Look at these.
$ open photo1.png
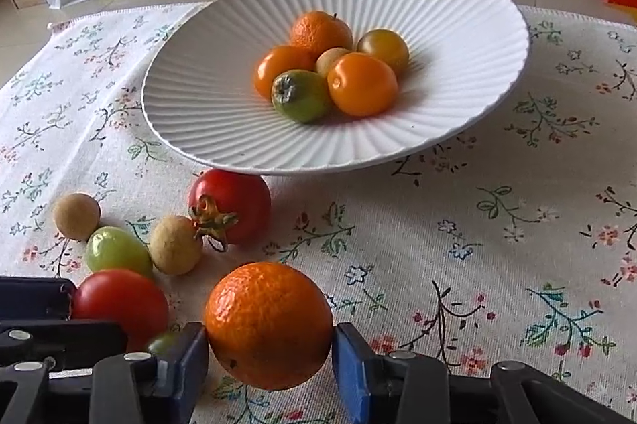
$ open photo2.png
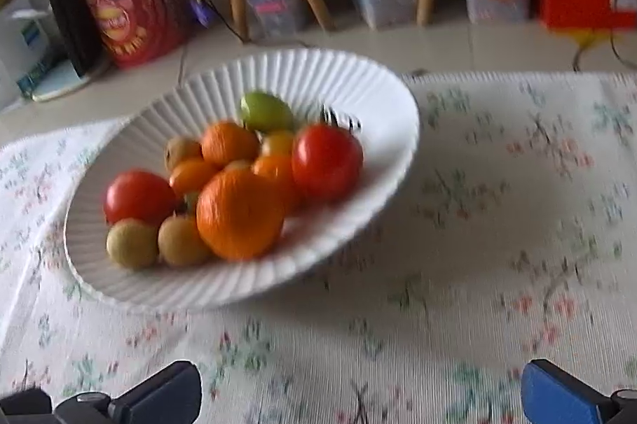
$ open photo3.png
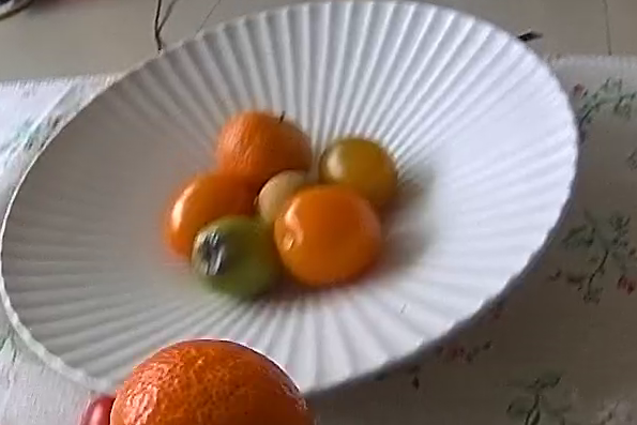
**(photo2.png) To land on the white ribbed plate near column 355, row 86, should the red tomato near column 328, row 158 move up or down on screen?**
up

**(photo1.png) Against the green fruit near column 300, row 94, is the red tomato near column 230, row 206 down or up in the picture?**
down

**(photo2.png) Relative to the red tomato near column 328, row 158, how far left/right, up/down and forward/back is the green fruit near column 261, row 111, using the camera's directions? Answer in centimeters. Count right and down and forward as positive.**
[-4.4, -4.0, 6.3]

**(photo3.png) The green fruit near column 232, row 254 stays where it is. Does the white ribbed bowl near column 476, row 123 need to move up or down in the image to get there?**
down

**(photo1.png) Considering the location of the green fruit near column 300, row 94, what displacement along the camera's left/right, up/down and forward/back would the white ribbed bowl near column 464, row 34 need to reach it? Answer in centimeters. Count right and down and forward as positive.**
[-9.2, 4.1, -0.7]

